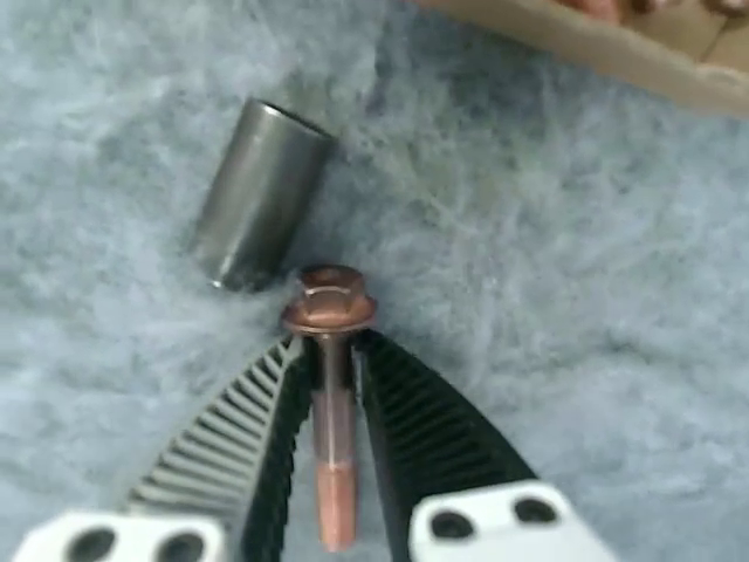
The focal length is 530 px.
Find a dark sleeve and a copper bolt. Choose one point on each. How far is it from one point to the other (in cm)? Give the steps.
Dark sleeve: at (261, 194), depth ≈ 9.6 cm
Copper bolt: at (331, 397), depth ≈ 11.5 cm
Offset across the image ≈ 4.2 cm
Depth offset = 11.5 − 9.6 = 1.9 cm
Total distance = √(offset across the image² + depth offset²) = √(4.2² + 1.9²) = 4.6 cm
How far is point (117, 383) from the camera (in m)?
0.120
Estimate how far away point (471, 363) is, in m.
0.124
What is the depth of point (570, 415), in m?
0.130
